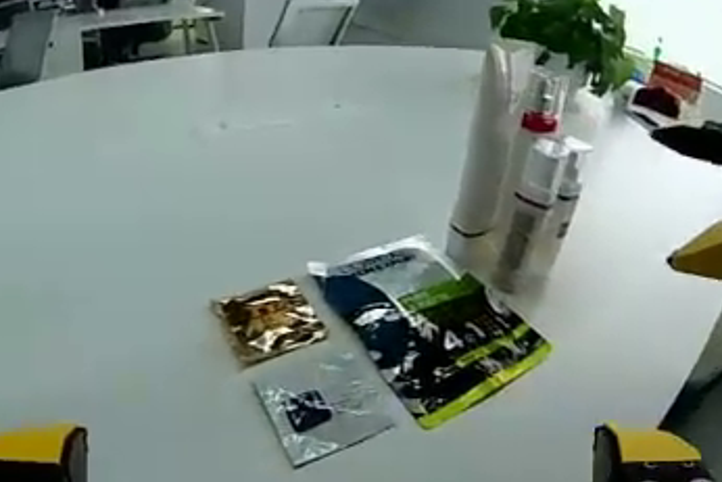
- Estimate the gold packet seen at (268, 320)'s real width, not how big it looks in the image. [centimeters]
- 6.4 cm.
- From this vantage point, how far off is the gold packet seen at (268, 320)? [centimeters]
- 29.7 cm.
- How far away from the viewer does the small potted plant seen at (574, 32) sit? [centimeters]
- 82.4 cm.
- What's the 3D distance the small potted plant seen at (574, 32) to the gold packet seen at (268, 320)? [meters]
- 0.963 m.
